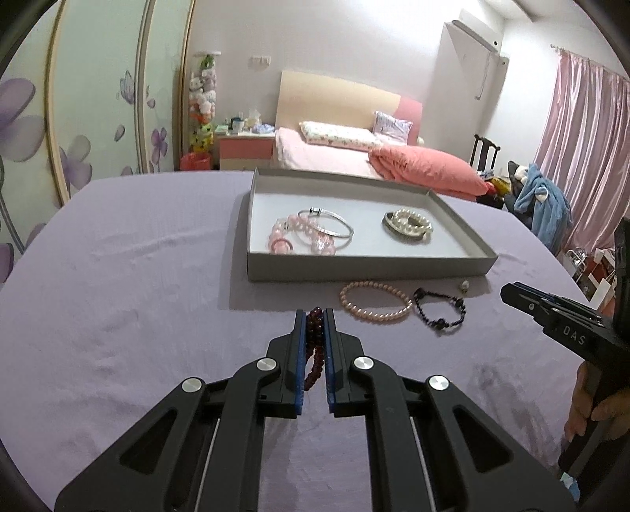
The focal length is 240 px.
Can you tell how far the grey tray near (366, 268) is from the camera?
about 8.9 in
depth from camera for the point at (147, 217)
about 10.3 in
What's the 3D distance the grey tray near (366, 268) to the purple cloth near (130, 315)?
about 8.6 in
